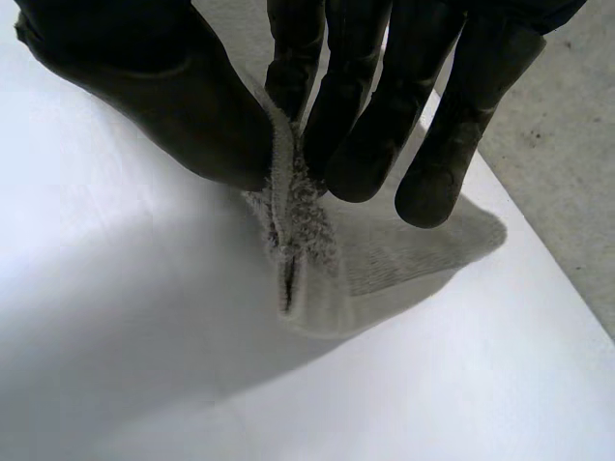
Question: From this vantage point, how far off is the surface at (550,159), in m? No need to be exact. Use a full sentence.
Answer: Looking through the camera, the surface at (550,159) is about 0.54 metres away.

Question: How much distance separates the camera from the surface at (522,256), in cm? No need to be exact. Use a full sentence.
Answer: Along the camera's viewing axis, the surface at (522,256) is 50 centimetres out.

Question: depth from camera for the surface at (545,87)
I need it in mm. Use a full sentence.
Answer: The camera is separated from the surface at (545,87) by 525 millimetres.

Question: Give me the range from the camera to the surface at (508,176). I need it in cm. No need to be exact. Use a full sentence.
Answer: Relative to the camera, the surface at (508,176) sits at a depth of 58 centimetres.

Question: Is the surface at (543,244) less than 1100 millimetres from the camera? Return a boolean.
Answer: True

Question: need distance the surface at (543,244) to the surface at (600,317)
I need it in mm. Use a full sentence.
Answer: Going straight from the surface at (543,244) to the surface at (600,317) covers 122 millimetres.

